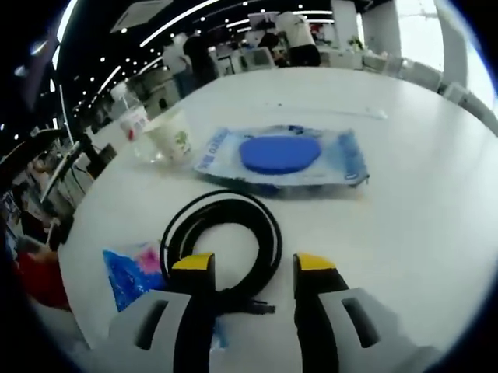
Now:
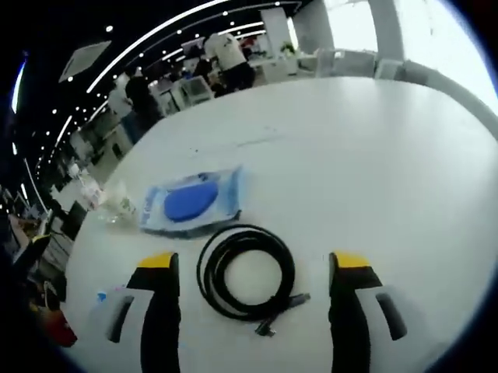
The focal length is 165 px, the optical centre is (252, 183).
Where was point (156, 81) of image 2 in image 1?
[213, 48]
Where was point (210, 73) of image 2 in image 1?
[274, 48]
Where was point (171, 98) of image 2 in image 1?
[230, 64]
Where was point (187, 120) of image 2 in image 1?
[258, 78]
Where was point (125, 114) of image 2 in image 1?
[179, 71]
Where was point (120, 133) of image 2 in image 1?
[170, 88]
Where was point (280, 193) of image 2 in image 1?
[392, 172]
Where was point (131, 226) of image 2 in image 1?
[179, 170]
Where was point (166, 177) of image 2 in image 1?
[238, 123]
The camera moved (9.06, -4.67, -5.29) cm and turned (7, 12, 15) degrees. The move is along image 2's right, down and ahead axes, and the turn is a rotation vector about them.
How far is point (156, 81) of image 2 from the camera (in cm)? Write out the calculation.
Same point in image 1: (213, 48)
Lens distortion: too large to triangulate
Depth: about 245.2 cm
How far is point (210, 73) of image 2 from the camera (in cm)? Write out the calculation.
Same point in image 1: (274, 48)
Lens distortion: too large to triangulate
Depth: about 200.8 cm
